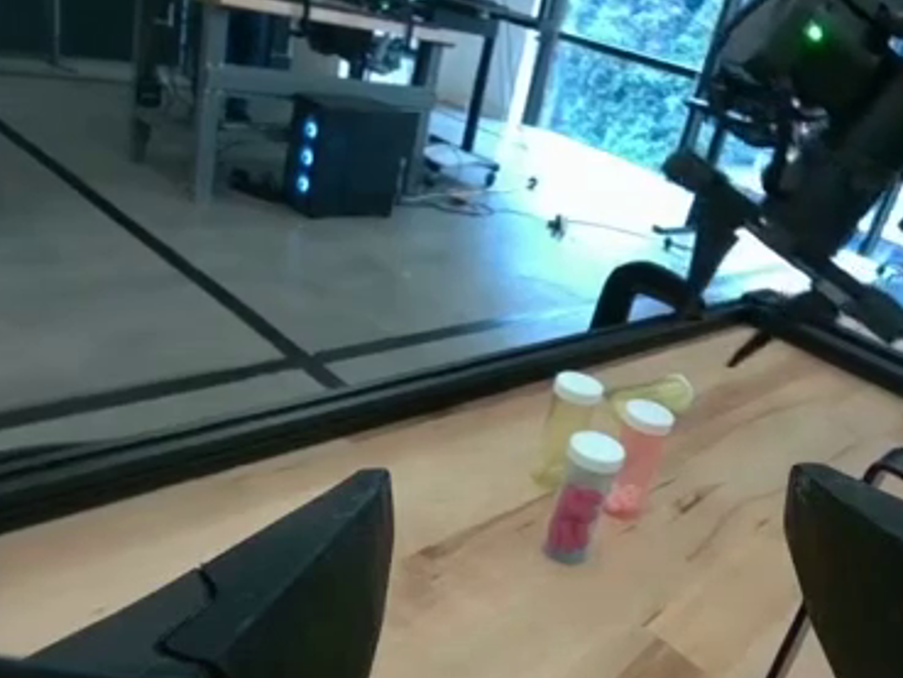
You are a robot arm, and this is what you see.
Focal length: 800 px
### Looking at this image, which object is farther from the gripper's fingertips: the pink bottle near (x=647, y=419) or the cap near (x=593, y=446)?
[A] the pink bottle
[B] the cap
[A] the pink bottle

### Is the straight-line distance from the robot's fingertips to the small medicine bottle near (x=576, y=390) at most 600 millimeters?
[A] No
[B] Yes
[B] Yes

